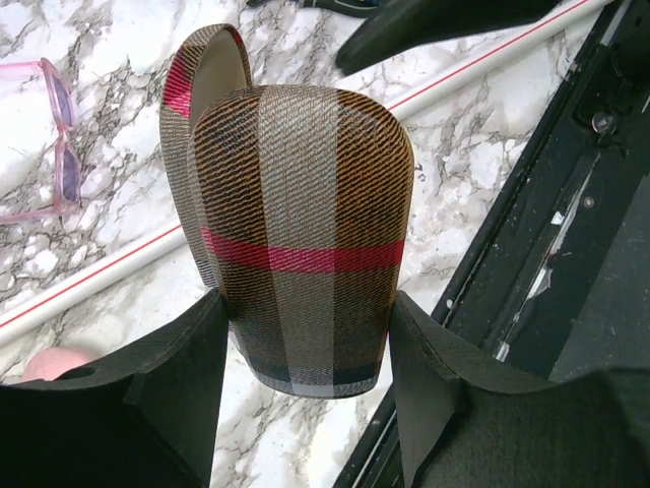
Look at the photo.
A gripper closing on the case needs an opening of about 6.9cm.
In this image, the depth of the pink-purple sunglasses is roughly 39.8cm.
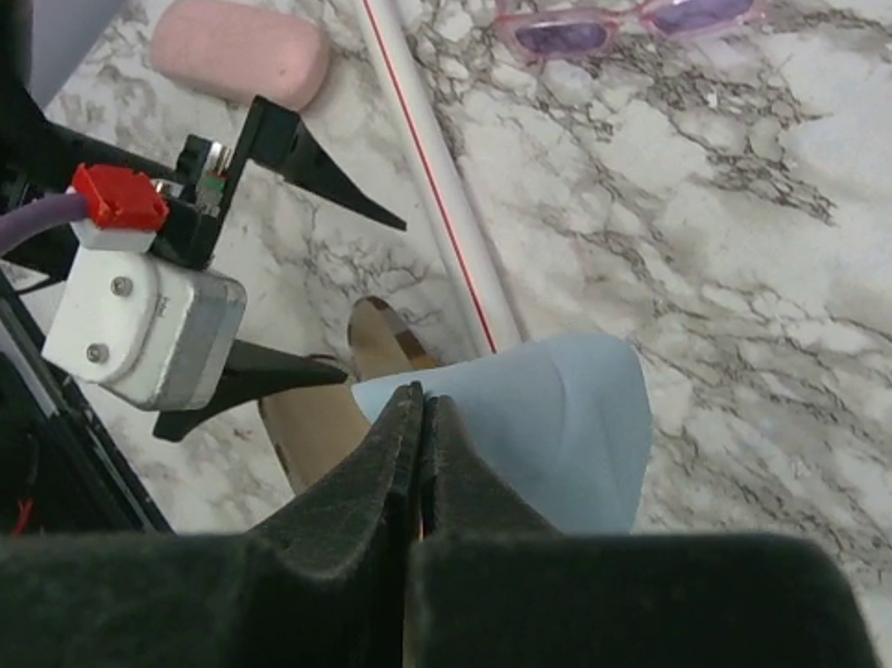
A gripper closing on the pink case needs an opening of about 6.4cm.
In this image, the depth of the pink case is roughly 48.0cm.
